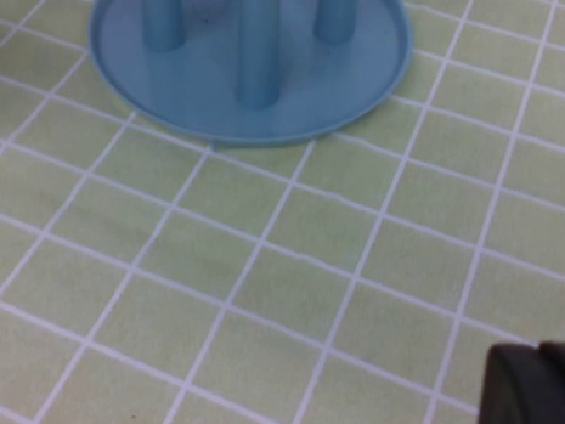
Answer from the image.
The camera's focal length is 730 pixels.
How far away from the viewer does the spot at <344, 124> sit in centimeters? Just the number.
40.2
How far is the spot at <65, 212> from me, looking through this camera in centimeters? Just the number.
35.8
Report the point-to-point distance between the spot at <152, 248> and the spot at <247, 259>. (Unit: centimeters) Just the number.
4.6
